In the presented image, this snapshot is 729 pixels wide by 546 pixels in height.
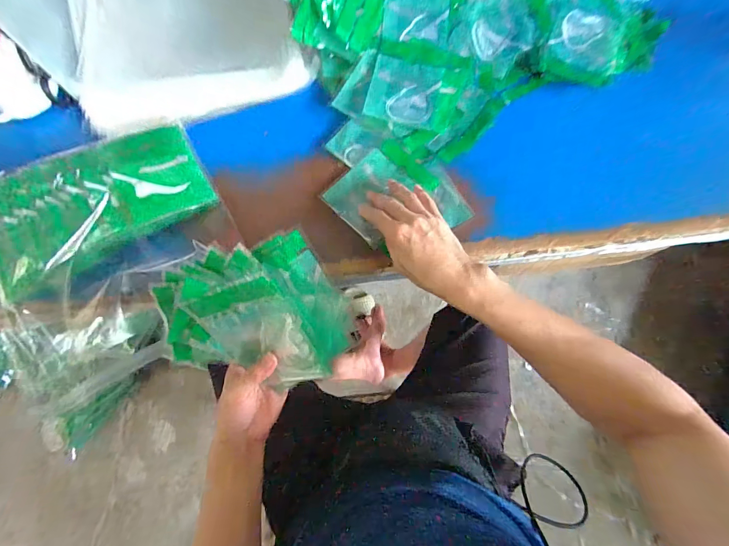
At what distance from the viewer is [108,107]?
49.2 cm

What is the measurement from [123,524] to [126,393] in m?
0.38

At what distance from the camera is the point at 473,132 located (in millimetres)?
473

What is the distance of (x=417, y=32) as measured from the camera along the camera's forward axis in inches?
19.49

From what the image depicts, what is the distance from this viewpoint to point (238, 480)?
36.6 cm

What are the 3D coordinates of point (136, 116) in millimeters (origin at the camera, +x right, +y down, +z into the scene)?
(-358, -246, 514)

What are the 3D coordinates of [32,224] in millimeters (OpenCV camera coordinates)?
(-400, -59, 394)

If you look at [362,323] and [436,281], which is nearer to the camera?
[436,281]

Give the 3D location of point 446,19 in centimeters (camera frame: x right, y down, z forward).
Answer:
(12.5, -38.8, 50.1)

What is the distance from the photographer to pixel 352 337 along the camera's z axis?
36.34 inches

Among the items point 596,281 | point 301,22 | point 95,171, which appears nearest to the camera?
point 95,171

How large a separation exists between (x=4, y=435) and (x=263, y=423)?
1254 mm

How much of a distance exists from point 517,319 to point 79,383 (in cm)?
129.8

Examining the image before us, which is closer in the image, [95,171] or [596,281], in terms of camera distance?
[95,171]

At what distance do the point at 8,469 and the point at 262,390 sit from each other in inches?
49.41

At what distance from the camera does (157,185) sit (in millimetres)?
423

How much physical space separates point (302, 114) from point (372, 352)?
0.66m

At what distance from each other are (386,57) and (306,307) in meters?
0.39

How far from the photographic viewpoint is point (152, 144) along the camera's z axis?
1.436 ft

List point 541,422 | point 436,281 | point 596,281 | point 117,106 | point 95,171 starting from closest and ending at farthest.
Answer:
point 436,281 → point 95,171 → point 117,106 → point 541,422 → point 596,281

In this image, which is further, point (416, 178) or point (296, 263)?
point (416, 178)

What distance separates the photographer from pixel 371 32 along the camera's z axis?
0.48m

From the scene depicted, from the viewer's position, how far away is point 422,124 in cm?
46.9
